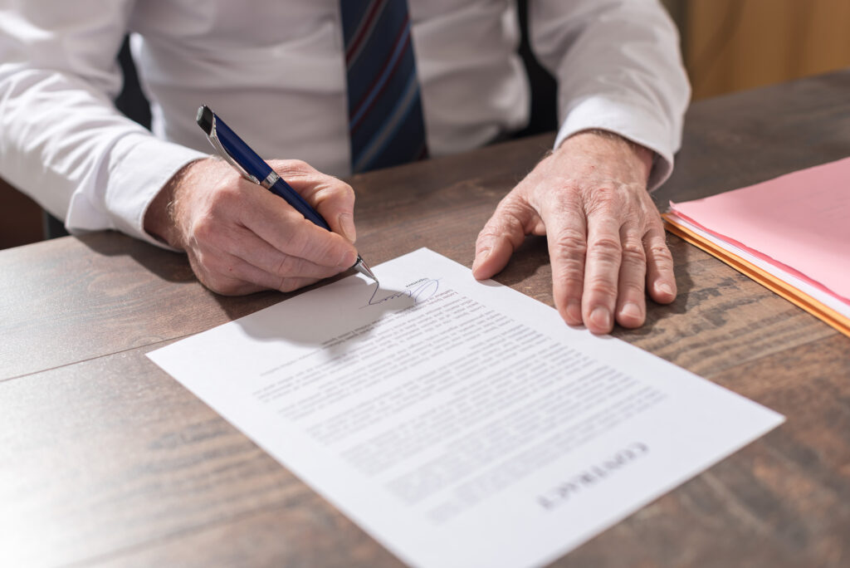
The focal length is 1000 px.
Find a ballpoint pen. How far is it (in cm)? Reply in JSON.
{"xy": [260, 171], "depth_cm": 56.0}
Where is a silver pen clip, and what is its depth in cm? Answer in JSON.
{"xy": [227, 154], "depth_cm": 54.2}
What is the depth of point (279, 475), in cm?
43.9
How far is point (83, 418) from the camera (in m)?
0.482
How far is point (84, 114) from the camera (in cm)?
69.9
